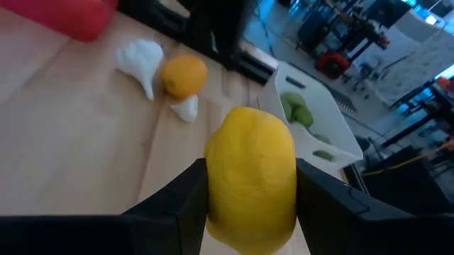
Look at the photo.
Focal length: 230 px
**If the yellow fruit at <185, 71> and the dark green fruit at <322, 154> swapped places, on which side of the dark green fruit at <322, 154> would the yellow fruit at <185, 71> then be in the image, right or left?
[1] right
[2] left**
[1]

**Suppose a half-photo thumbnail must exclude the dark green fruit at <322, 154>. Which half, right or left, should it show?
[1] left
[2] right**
[1]

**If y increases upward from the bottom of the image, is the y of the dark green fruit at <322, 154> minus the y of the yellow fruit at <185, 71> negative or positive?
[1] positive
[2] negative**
[2]

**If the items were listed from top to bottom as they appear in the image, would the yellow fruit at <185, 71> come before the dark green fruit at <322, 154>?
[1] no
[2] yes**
[2]

